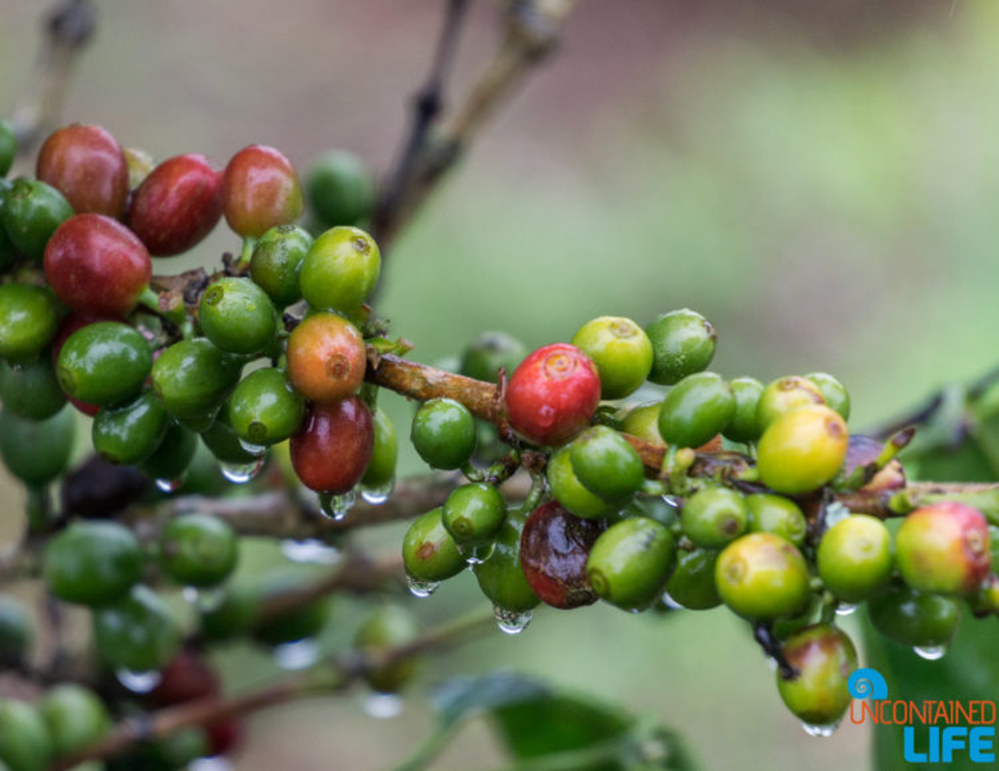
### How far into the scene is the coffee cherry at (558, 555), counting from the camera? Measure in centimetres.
20.9 cm

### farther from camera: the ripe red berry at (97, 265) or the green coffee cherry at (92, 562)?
the green coffee cherry

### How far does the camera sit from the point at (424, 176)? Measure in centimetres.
37.1 cm

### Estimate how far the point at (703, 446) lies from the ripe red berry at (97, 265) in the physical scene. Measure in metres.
0.080 m

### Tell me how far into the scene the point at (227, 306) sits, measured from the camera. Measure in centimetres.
21.3 cm

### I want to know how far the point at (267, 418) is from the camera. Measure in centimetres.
21.5 cm

